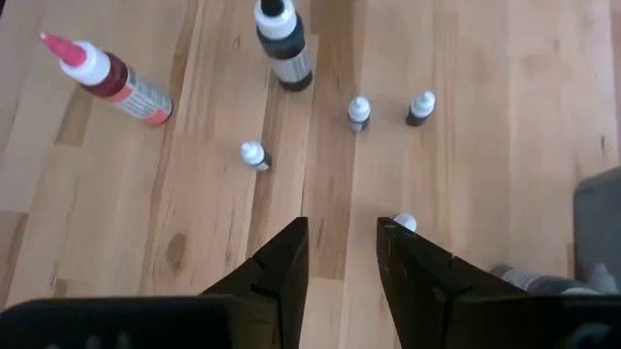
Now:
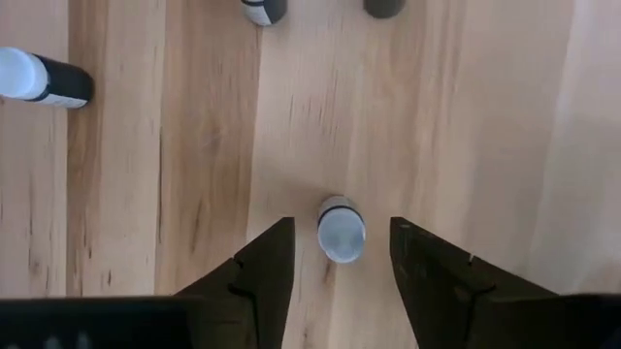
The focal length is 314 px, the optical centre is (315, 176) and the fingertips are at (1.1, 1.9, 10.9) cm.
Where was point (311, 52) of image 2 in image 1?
[381, 144]
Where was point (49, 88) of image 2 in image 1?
[263, 160]
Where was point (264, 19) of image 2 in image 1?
[359, 129]
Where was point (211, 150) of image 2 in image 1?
[329, 191]
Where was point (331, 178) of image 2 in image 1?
[393, 205]
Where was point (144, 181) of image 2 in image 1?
[293, 208]
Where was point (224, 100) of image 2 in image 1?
[337, 166]
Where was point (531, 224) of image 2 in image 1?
[508, 228]
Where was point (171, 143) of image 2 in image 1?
[309, 188]
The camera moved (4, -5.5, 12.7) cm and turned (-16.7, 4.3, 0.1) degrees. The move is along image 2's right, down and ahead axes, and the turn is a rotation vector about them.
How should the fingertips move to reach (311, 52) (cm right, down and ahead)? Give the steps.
In image 1: (381, 144)
Lens distortion: small
Corrected for the turn = (381, 144) rotated by (16.7, -4.3, -0.1) degrees = (360, 47)
Shift in x = 360 − 311 = 49 px
Pixels from centre = 360 − 315 = 45 px
Depth = (focal length × move right − pixels from centre × move ahead) ÷ shift = (314 × 4 − 45 × 12.7) ÷ 49 = (1256 − 571.5) ÷ 49 = 684.5 ÷ 49 = 14.0 cm
Right of the camera = (x − centre x) × depth ÷ focal length = (311 − 315) × 14.0 ÷ 314 = -0.2 cm
Down from the camera = (y − centre y) × depth ÷ focal length = (52 − 176) × 14.0 ÷ 314 = -5.5 cm
From the fingertips = (right, down, depth) − fingertips = (-0.2, -5.5, 14.0) − (1.1, 1.9, 10.9) = (-1.3, -7.4, 3.1) cm
Between the fingers? no
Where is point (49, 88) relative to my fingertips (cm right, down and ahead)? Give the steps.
In image 1: (263, 160)
Lens distortion: small
Corrected for the turn = (263, 160) rotated by (16.7, -4.3, -0.1) degrees = (234, 63)
Shift in x = 234 − 49 = 185 px
Pixels from centre = 234 − 315 = -81 px
Depth = (focal length × move right − pixels from centre × move ahead) ÷ shift = (314 × 4 − (-81) × 12.7) ÷ 185 = (1256 − (-1028.7)) ÷ 185 = 2284.7 ÷ 185 = 12.3 cm
Right of the camera ≈ -10.6 cm
Down from the camera ≈ -3.5 cm
From the fingertips = (right, down, depth) − fingertips = (-10.6, -3.5, 12.3) − (1.1, 1.9, 10.9) = (-11.7, -5.4, 1.4) cm
Between the fingers? no
